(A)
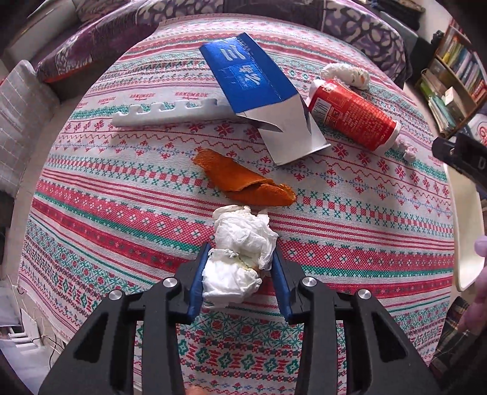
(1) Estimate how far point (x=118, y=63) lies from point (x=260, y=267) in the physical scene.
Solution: 409 millimetres
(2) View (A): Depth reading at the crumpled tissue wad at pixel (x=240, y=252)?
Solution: 96 millimetres
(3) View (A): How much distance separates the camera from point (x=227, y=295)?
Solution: 83 millimetres
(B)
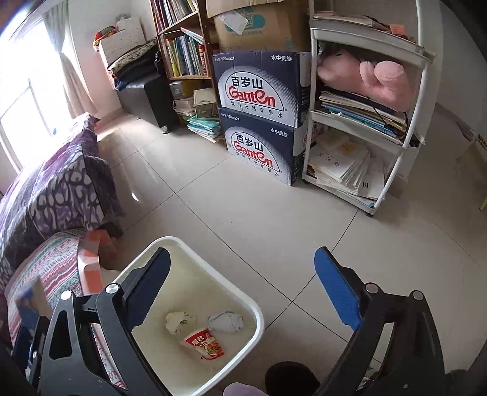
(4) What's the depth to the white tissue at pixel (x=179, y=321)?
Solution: 345 millimetres
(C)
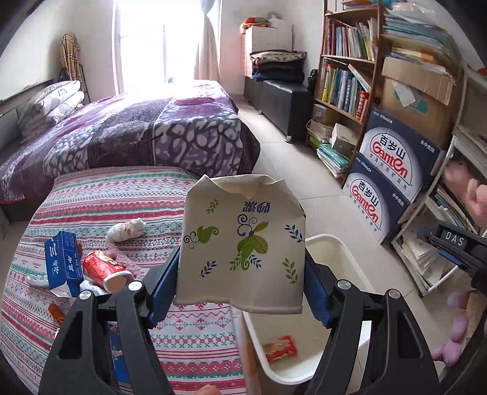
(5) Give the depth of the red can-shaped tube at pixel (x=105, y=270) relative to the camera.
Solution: 206 millimetres
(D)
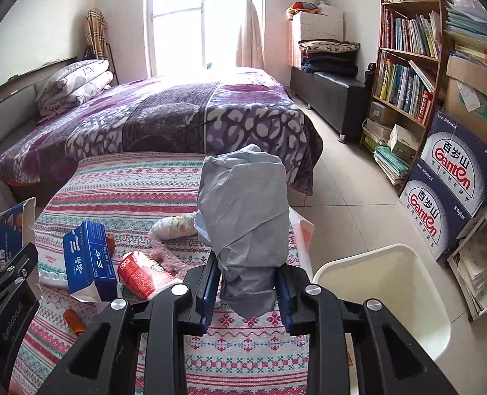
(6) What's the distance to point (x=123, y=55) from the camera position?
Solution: 1792 millimetres
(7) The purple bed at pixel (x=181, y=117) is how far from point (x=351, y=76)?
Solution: 1608 millimetres
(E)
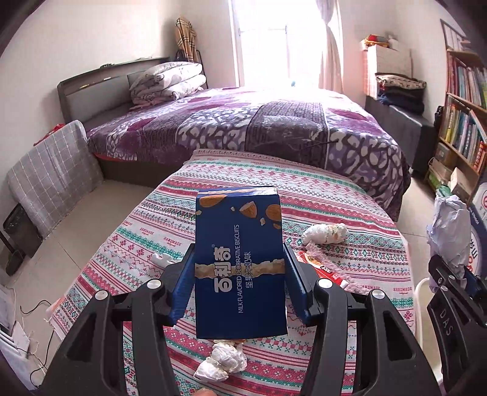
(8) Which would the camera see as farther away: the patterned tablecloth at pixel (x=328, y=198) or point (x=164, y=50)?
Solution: point (x=164, y=50)
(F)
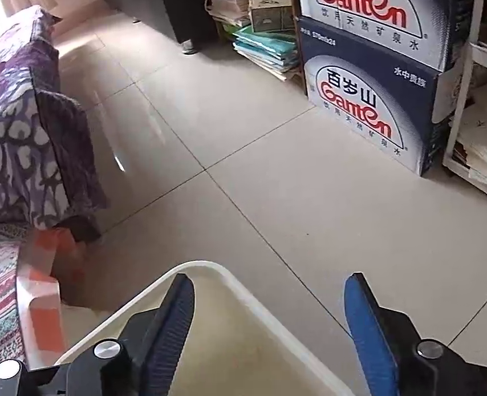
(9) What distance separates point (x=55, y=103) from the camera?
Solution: 536 millimetres
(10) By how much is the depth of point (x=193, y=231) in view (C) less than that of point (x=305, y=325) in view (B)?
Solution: 276 millimetres
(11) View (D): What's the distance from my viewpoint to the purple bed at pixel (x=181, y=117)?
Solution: 511 millimetres
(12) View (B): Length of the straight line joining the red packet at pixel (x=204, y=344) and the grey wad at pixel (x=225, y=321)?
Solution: 79 millimetres
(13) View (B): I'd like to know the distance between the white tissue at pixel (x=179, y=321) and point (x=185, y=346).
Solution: 76 millimetres
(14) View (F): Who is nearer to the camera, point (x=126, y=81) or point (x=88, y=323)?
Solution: point (x=88, y=323)
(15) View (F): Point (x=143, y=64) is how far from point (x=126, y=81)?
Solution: 114 millimetres
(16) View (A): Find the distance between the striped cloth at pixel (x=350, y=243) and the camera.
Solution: 128 millimetres
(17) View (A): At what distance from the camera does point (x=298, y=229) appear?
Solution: 133 millimetres
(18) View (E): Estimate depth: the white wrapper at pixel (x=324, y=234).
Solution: 280 millimetres
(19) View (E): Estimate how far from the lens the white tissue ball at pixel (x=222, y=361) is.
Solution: 146 millimetres
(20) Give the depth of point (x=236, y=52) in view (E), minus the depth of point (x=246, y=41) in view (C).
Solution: 423 millimetres
